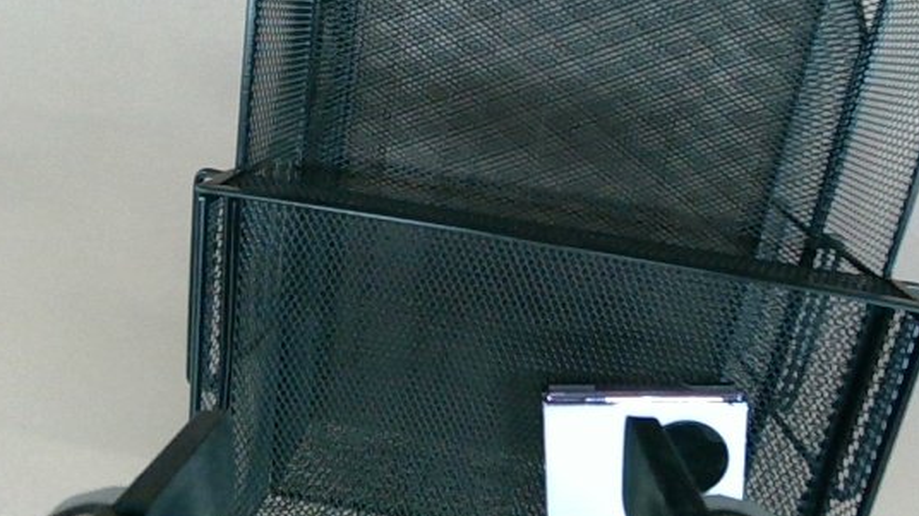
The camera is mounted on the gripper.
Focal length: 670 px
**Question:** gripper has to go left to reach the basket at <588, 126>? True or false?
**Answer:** False

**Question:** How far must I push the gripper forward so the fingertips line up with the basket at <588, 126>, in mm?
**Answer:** 203 millimetres forward.

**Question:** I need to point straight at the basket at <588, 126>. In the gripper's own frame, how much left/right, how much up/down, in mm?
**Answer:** 73 millimetres right, 70 millimetres up.

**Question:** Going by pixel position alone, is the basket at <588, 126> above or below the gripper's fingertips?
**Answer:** Above.

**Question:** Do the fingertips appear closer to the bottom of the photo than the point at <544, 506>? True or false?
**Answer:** False.

